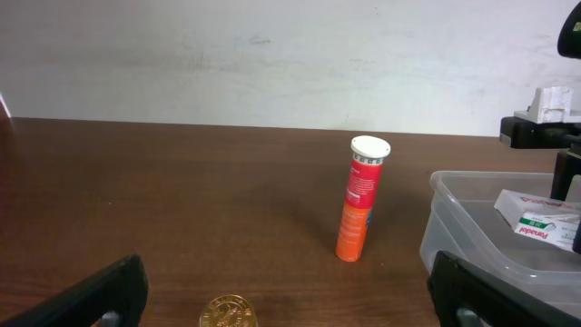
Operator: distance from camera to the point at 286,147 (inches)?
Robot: I'd say 21.7 inches.
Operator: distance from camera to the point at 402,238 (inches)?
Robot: I'd say 14.0 inches.
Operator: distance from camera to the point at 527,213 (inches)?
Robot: I'd say 9.6 inches.
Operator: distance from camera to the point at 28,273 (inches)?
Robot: I'd say 11.3 inches.
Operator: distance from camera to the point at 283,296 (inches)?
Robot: I'd say 11.0 inches.
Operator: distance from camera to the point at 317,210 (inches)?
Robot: I'd say 15.6 inches.
